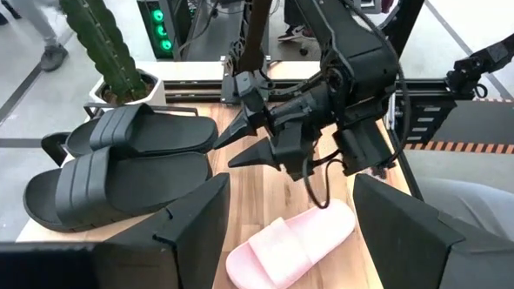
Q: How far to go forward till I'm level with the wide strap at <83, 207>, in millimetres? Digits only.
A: 250
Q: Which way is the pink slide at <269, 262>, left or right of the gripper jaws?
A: left
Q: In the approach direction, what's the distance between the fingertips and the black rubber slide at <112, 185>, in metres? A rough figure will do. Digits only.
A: 0.29
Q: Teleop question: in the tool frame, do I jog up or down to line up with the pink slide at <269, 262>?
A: down
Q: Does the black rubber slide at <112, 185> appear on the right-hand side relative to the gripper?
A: no
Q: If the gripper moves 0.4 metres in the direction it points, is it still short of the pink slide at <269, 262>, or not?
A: no
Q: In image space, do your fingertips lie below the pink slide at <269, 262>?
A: no
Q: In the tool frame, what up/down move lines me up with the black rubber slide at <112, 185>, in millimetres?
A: 161 down
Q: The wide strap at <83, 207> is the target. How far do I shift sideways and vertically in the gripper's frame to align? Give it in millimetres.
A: 285 to the left, 176 down
